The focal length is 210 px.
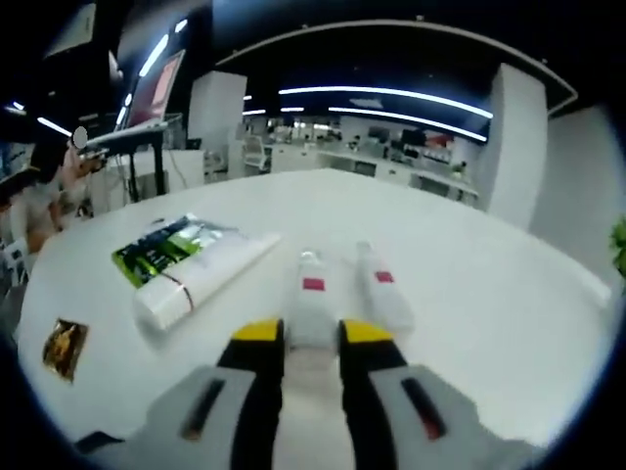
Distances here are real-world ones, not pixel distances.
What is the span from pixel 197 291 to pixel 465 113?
5712 mm

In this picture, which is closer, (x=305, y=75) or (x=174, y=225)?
(x=174, y=225)

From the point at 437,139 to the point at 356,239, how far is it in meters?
5.32

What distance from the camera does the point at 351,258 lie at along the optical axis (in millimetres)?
244

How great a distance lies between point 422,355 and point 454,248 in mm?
254

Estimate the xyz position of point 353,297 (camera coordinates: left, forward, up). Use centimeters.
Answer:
(-3.8, 18.1, -6.0)

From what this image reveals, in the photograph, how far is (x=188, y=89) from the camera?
11.372 feet

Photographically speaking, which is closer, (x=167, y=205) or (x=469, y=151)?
(x=167, y=205)

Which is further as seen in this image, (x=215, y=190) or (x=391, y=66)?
(x=391, y=66)

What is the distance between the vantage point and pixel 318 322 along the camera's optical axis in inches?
4.09

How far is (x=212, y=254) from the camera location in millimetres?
179

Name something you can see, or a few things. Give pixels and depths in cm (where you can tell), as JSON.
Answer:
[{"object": "green sachet", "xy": [161, 253], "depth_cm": 19.7}, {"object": "white tube", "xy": [201, 279], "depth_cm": 14.6}, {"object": "pink label", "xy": [313, 284], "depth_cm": 13.9}, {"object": "white table", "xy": [469, 294], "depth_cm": 18.6}, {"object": "gold sachet", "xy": [65, 345]}]

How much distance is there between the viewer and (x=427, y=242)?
309mm

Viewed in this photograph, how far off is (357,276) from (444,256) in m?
0.17

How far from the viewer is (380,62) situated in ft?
8.74

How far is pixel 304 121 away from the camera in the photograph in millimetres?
4750

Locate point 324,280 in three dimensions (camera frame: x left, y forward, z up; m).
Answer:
(-0.008, 0.145, -0.035)

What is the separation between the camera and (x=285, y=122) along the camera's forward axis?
15.809ft
